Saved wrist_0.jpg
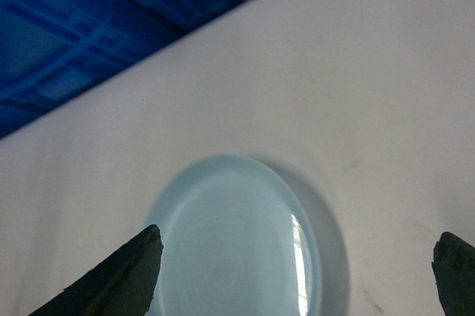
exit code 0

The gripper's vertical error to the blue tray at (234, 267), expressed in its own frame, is 5.0 inches down.
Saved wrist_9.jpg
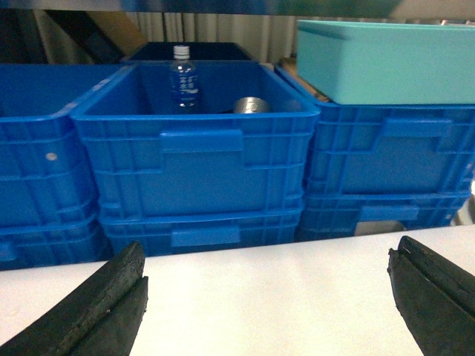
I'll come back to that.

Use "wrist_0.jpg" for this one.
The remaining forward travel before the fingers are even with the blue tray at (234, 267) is 4.1 inches.
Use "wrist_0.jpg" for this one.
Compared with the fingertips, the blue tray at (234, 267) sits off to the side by 1.4 inches to the left.
